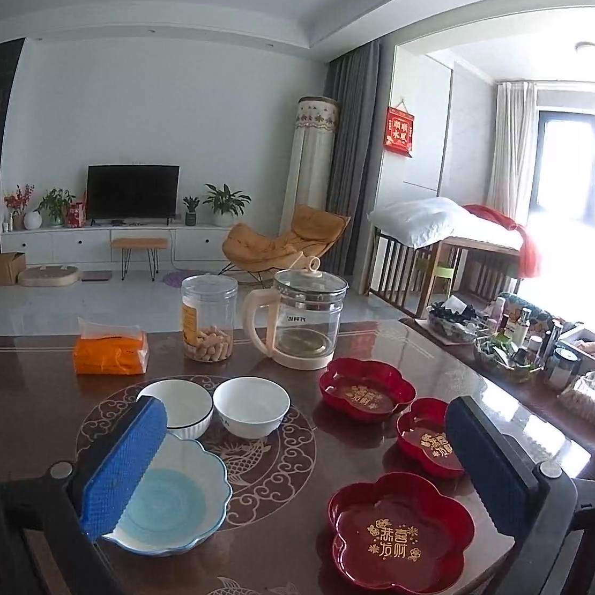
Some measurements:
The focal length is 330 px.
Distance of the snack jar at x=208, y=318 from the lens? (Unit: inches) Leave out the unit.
24.5
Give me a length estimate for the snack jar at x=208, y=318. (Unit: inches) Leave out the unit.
7.1
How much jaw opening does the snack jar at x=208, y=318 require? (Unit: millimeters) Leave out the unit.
106
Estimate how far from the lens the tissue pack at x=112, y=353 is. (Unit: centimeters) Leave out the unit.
53.4
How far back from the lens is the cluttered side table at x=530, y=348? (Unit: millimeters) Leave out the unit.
950
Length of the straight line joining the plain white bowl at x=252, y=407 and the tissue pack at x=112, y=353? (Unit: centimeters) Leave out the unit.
28.6
